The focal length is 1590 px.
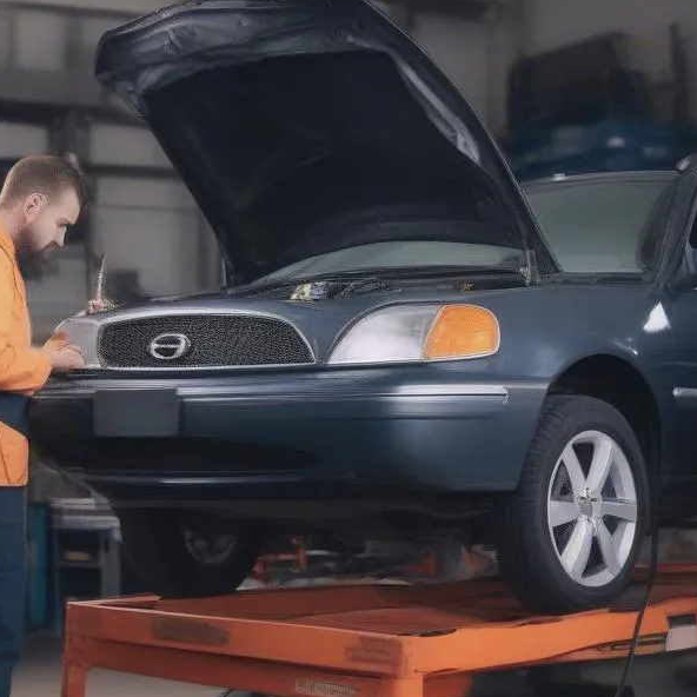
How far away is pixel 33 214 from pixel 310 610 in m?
1.29

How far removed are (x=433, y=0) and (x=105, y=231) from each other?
2.56 metres

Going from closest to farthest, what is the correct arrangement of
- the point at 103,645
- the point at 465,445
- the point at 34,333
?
the point at 465,445, the point at 103,645, the point at 34,333

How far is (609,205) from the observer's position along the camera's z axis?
4516mm

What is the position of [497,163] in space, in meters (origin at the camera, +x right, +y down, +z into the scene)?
(0.35, -0.44, 3.75)

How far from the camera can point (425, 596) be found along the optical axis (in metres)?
4.47

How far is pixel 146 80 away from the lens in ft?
13.7

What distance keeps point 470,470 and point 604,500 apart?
0.51 meters

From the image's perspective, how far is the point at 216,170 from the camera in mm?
4464

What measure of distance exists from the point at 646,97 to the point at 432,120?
5359 mm

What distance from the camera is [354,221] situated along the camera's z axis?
4.42 meters

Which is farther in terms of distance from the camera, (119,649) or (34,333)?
(34,333)

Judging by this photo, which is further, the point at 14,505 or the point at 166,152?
the point at 166,152

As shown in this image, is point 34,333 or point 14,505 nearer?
point 14,505

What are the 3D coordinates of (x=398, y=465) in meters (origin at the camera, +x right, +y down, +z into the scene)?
(0.11, 0.25, 3.44)

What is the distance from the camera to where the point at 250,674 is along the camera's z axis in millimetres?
3667

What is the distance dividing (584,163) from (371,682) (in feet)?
17.8

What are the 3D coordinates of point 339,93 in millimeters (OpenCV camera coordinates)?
(-22, -641, 3999)

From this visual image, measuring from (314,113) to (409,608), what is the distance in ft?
4.29

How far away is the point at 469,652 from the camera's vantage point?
341 centimetres

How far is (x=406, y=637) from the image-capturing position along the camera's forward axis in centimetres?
331

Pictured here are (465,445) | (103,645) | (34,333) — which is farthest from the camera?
(34,333)

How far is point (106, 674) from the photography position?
6.55 metres
